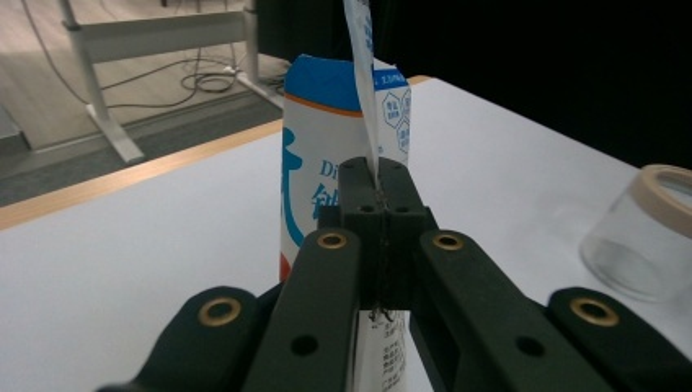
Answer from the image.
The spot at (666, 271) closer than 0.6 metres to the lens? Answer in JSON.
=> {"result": true}
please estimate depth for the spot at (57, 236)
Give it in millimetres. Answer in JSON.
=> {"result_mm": 273}
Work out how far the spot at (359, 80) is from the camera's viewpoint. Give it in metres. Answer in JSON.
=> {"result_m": 0.111}
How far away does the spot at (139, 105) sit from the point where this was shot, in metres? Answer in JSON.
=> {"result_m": 1.680}
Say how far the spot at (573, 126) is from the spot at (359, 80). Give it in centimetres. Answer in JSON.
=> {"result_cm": 126.0}
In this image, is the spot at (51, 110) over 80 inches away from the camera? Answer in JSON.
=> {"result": false}
